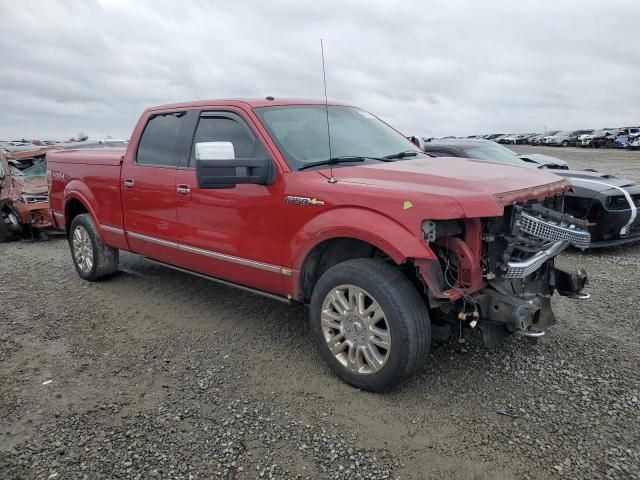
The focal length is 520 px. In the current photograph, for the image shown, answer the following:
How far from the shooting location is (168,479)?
104 inches

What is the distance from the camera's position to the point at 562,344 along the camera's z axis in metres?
4.07

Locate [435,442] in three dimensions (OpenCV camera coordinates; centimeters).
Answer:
(64, 113, 289)

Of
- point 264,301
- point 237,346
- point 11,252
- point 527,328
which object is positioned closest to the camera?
point 527,328

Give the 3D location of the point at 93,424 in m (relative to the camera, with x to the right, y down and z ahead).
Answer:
(-1.37, 1.12, 3.14)

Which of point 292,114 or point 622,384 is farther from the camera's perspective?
point 292,114

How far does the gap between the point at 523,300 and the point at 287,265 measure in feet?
5.30

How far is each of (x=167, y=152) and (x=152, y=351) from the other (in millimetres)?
1811

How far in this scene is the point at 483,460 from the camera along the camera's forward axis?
2.73 meters

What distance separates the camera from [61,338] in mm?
4492

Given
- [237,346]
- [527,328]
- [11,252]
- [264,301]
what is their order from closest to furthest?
[527,328] → [237,346] → [264,301] → [11,252]

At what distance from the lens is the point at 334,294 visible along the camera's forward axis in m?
3.45

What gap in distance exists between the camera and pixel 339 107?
15.4ft

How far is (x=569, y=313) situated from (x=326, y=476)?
310cm

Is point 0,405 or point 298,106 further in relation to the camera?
point 298,106

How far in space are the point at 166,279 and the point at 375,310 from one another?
12.0ft

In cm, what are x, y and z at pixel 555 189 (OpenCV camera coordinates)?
(167, -36, 367)

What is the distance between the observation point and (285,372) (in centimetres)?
375

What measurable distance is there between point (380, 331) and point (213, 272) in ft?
5.85

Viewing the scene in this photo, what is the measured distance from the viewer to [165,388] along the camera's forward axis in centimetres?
357

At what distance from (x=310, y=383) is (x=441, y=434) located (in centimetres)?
98

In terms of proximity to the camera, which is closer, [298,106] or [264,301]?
[298,106]

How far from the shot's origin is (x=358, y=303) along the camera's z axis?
3.35 metres
